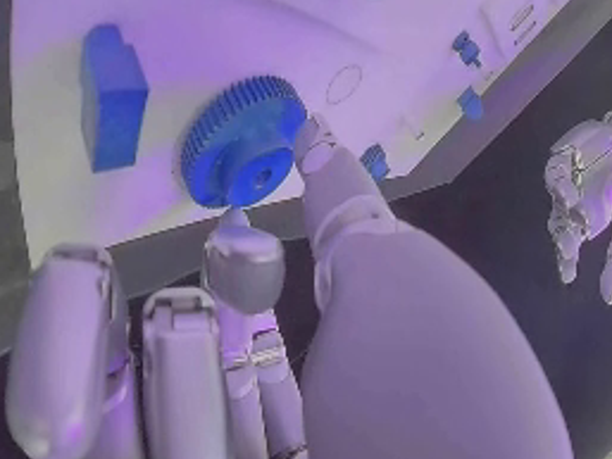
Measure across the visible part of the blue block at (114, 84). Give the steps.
Physical span ≈ 3.1 cm
Endpoints: (114, 24), (114, 170)
Apparent span = 170 − 24 = 146 px
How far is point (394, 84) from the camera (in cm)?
19.2
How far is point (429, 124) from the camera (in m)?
0.301
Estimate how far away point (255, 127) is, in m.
0.124
